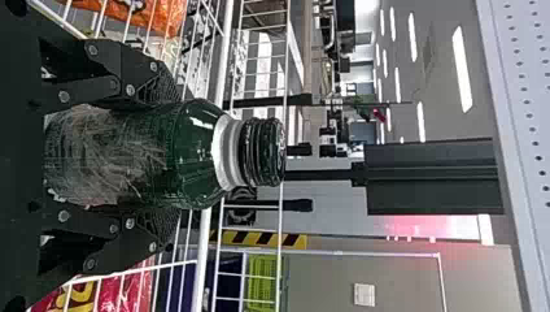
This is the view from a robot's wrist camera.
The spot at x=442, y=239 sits 177.6 centimetres from the camera.
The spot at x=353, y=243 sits 186.5 centimetres from the camera.
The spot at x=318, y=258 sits 185.4 centimetres from the camera.
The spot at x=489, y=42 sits 33.3 centimetres from the camera.
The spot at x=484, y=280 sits 165.9 centimetres from the camera.
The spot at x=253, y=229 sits 198.6 centimetres from the camera.
